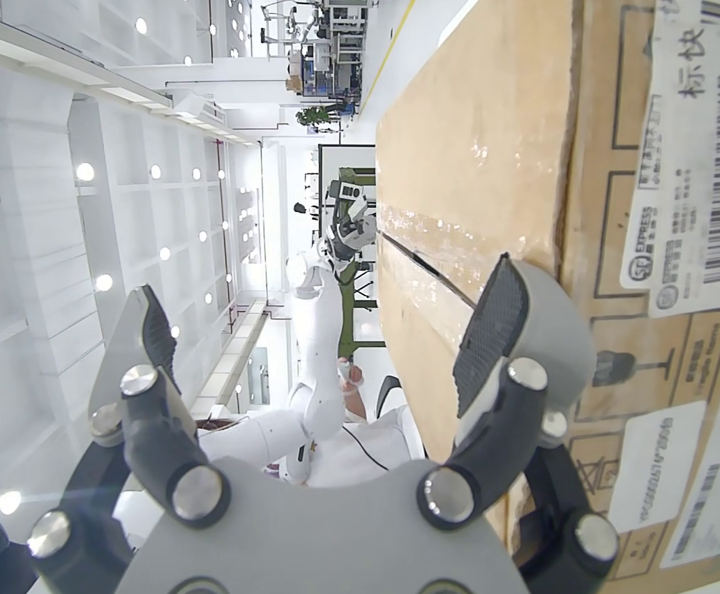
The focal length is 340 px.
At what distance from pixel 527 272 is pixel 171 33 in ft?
23.87

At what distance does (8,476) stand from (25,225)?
111.79 inches

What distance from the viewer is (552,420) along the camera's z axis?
7.8 cm

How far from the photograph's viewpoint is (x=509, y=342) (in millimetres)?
79

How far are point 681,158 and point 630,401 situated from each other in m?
0.07

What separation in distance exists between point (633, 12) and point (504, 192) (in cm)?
5.1

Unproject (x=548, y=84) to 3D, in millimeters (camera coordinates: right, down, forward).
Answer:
(48, -53, 79)

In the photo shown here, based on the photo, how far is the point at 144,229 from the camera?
16.697 ft

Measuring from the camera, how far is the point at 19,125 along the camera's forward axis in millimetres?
3163

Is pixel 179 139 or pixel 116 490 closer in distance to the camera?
pixel 116 490

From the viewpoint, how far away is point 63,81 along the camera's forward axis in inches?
136.09

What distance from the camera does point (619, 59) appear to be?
0.07 metres

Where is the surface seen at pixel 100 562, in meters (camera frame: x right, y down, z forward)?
(-0.044, 0.045, 0.054)

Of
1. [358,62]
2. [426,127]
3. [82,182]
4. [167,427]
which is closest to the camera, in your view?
[167,427]

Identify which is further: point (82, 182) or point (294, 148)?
point (294, 148)

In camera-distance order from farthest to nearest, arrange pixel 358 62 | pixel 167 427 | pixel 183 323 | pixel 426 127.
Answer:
1. pixel 183 323
2. pixel 358 62
3. pixel 426 127
4. pixel 167 427

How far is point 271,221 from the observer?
6945 millimetres

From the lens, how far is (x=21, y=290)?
11.704ft

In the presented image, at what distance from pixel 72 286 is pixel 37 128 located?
78.16 inches

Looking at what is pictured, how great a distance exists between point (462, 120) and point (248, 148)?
306.86 inches

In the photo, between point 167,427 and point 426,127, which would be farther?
point 426,127

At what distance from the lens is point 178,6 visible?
4.83 meters

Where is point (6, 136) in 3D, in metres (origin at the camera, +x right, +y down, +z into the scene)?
(-3.908, -1.743, 3.047)
